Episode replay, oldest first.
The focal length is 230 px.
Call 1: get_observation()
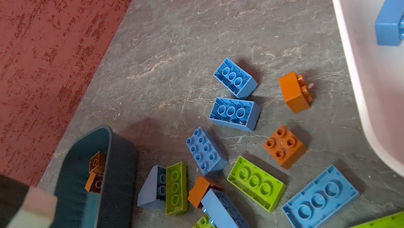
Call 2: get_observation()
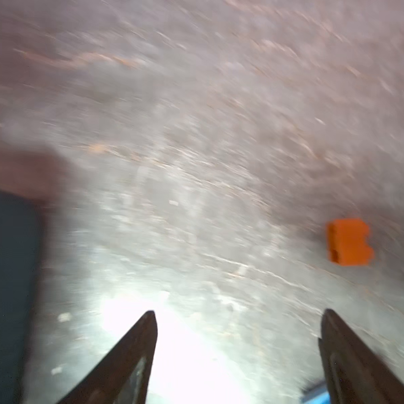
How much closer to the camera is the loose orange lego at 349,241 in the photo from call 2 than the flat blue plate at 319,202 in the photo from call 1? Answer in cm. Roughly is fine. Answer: 5 centimetres.
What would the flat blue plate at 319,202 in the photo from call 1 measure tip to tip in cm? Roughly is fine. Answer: 6 centimetres.
